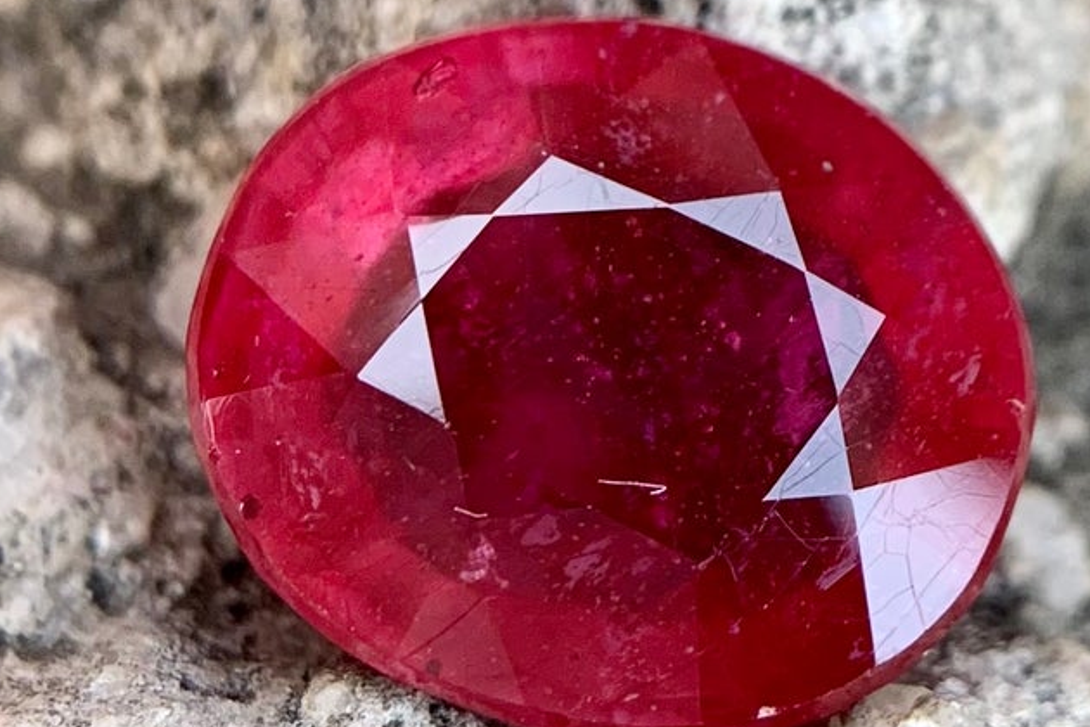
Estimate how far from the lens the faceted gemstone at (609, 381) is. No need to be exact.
roughly 42mm

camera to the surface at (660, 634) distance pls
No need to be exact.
roughly 42mm

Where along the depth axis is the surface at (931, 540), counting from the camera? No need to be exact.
roughly 43mm

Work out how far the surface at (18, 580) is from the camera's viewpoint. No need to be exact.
roughly 45mm

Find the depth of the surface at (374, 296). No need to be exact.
roughly 43mm

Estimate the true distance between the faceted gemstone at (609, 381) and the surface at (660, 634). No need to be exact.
roughly 3mm

